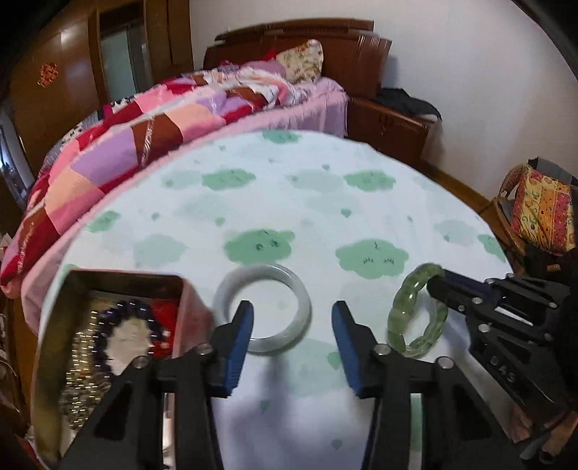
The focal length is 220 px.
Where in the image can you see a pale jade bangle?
(302, 300)

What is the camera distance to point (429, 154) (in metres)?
1.30

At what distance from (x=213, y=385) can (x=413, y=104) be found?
154.0 cm

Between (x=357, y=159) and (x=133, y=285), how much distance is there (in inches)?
12.38

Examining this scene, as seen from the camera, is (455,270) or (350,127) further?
(350,127)

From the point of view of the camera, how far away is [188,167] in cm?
28.7

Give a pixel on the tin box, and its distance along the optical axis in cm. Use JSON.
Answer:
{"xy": [126, 276], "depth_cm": 13.5}

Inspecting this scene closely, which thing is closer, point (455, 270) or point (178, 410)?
point (178, 410)

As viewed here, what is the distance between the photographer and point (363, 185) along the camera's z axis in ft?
0.85

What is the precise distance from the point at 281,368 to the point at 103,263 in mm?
222

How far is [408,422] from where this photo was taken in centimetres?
4.0

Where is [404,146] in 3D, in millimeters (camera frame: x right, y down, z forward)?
(659, -597, 1081)

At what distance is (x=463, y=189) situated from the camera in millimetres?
1244

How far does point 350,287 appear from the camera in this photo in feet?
0.58

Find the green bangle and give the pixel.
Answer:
(405, 300)

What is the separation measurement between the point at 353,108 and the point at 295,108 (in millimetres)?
447

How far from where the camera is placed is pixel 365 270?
0.617 feet

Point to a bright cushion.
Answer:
(542, 209)

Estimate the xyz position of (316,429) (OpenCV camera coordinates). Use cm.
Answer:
(1.7, 11.8, 11.0)

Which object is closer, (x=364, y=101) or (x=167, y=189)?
(x=167, y=189)

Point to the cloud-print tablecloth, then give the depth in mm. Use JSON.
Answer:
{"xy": [289, 188], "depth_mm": 255}

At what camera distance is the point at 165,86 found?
0.79 metres
